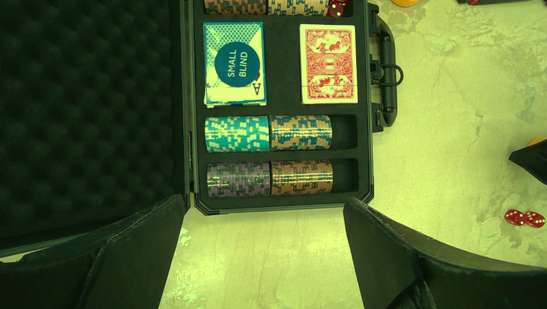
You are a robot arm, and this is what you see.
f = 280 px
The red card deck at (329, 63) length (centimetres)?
About 9.0 cm
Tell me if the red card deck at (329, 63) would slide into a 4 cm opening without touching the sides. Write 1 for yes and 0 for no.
0
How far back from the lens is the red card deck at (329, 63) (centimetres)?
About 31.7 cm
